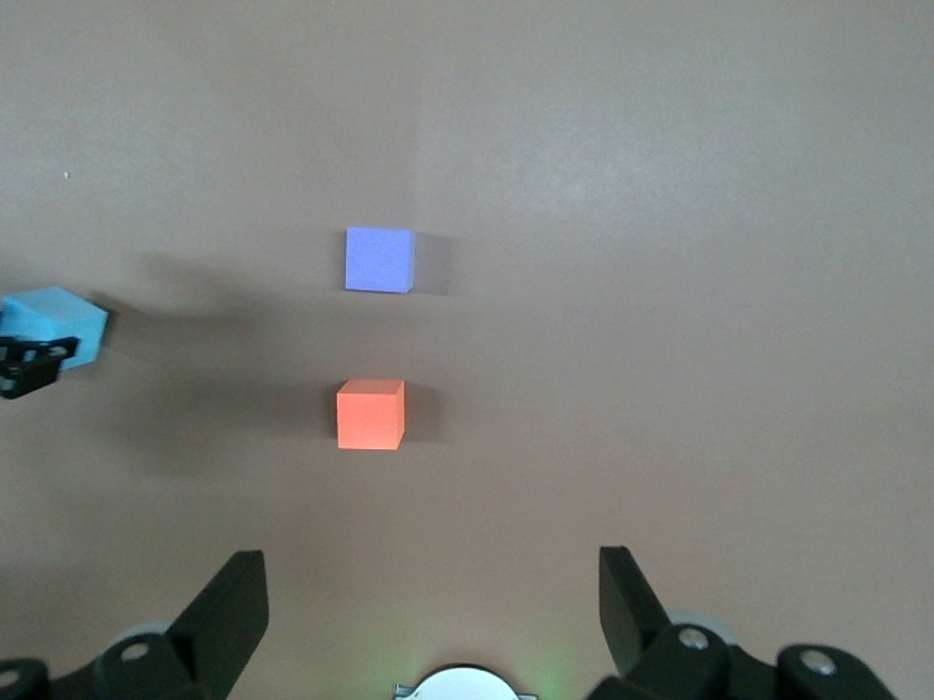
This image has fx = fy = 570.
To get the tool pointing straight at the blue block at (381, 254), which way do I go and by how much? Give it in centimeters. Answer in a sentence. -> Relative to where the gripper currently aims, the blue block at (381, 254) lies 7.1 cm to the left and 10.9 cm up.
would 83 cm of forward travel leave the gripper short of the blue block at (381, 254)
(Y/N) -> N.
